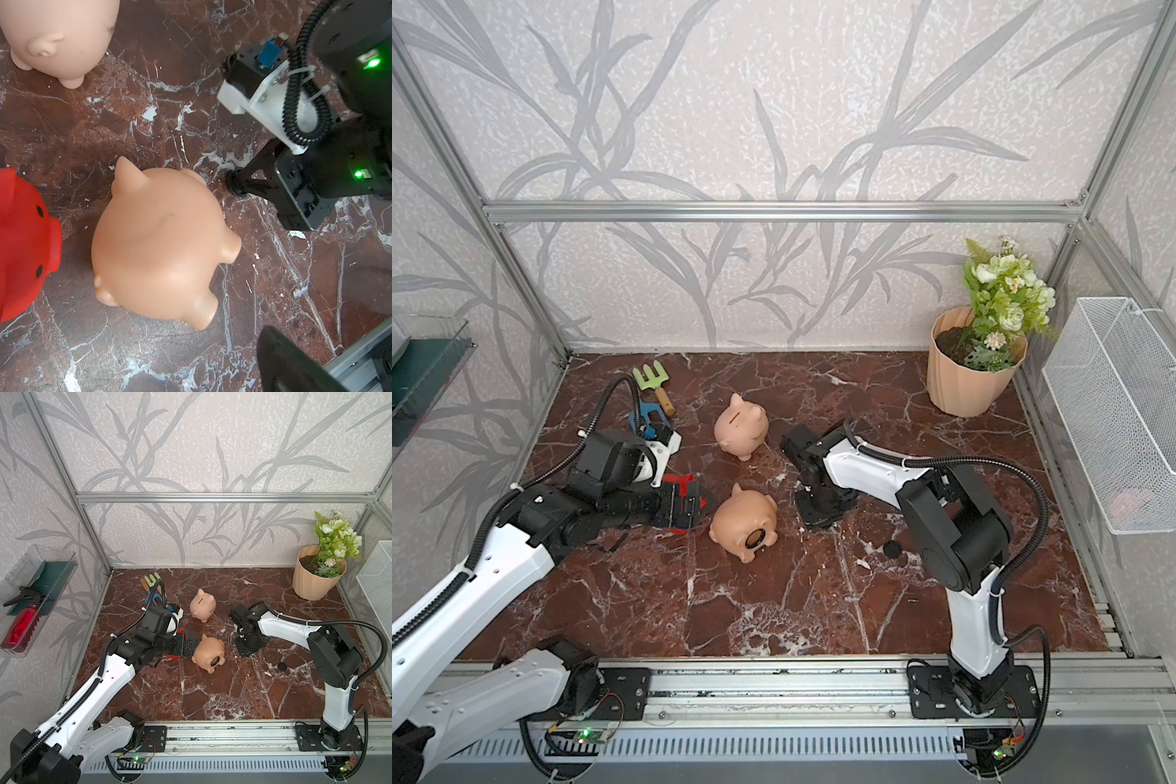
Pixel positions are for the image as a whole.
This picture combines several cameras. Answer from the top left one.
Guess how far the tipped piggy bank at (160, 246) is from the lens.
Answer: 181 mm
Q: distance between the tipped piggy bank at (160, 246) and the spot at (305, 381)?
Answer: 114 mm
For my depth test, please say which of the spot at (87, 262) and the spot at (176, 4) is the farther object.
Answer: the spot at (176, 4)
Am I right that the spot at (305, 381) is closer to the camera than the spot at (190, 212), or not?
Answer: yes
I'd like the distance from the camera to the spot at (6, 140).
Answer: 214 mm
